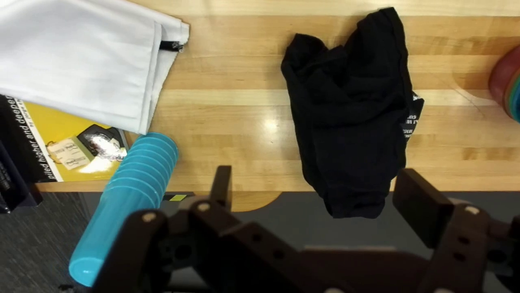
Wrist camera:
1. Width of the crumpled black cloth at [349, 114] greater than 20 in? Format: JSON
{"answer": false}
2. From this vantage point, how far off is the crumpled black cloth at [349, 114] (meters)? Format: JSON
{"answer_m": 0.345}
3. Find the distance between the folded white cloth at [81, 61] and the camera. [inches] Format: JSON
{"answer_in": 15.6}
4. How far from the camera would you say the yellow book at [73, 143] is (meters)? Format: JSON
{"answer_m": 0.480}
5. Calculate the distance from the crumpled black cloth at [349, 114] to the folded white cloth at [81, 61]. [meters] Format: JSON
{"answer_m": 0.353}
